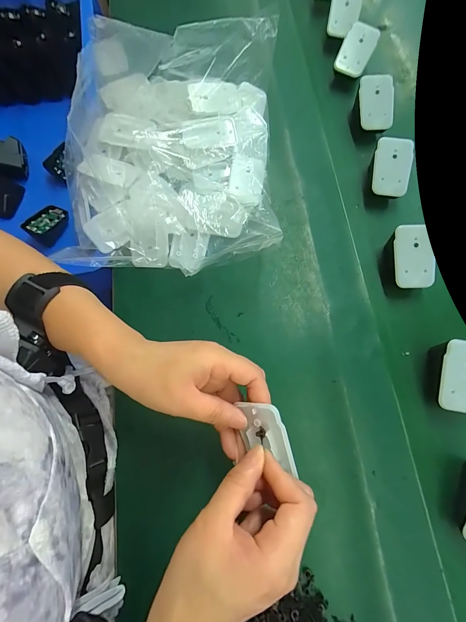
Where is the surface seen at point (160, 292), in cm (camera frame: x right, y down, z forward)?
(-9.2, -2.4, 35.8)

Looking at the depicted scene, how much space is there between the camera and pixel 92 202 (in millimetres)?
330

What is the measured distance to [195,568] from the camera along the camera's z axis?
0.166m

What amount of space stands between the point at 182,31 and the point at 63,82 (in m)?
0.363

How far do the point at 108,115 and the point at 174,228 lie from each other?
0.576 ft

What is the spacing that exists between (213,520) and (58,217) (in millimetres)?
503

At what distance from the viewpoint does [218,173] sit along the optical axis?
1.199ft

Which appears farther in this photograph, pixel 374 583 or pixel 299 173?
pixel 299 173

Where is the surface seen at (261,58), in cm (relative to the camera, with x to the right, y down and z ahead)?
(3.5, -30.9, 34.6)

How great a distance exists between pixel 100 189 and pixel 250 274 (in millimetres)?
208

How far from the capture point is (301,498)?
6.98 inches

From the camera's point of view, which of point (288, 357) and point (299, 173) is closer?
point (288, 357)

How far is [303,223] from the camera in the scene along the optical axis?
0.348 meters

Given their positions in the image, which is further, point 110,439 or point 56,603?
point 110,439

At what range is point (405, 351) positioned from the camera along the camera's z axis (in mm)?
312

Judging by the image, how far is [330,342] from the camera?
1.017ft

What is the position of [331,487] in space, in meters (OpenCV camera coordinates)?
(0.097, 0.174, 0.278)

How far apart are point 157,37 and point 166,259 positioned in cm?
23.9

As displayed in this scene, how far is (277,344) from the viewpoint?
1.040 feet

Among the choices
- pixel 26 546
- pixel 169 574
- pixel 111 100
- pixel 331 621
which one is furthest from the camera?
pixel 111 100

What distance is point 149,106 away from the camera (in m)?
0.361

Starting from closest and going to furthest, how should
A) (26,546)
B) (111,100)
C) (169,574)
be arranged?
(26,546) → (169,574) → (111,100)

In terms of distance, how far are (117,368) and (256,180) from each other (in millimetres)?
267
